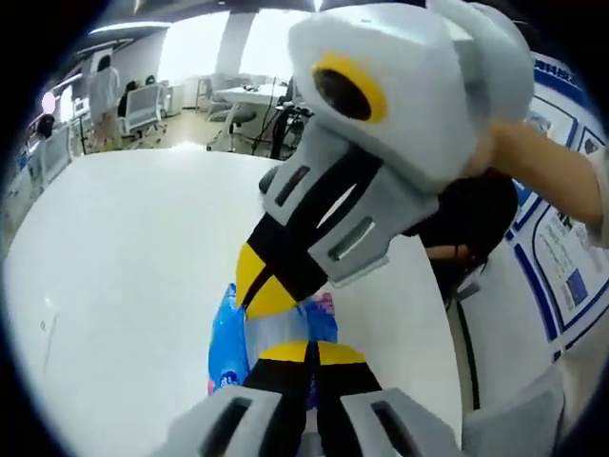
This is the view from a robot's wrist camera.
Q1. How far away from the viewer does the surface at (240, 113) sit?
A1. About 153.2 centimeters

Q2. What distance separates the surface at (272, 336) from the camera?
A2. About 11.4 centimeters

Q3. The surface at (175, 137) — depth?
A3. About 190.3 centimeters

